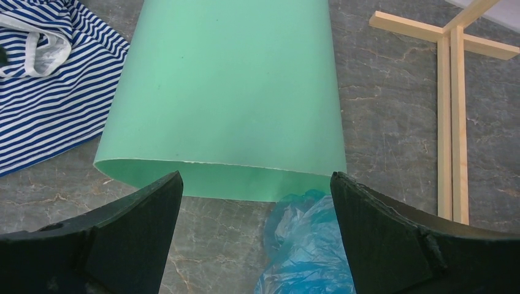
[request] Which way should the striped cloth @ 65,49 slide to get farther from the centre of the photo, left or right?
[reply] left
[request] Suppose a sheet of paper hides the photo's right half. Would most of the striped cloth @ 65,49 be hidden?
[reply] no
